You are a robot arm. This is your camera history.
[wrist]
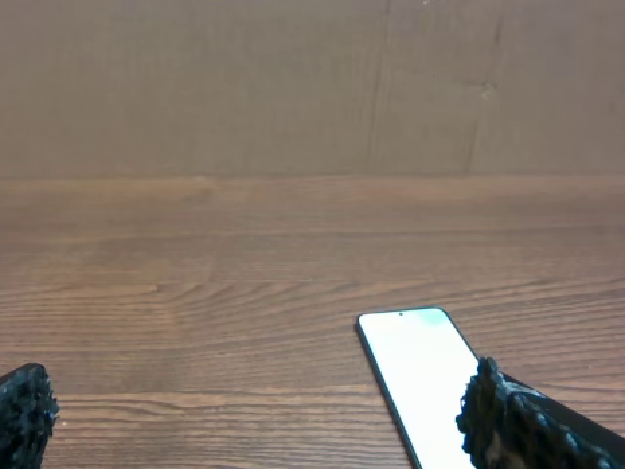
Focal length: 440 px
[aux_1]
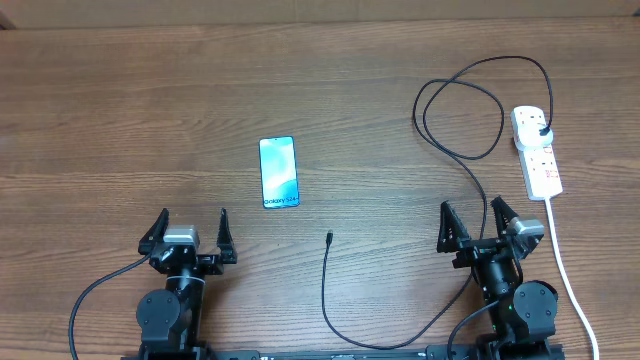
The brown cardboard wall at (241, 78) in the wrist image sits 548 mm from the camera.
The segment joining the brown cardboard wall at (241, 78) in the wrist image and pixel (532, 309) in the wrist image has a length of 413 mm.
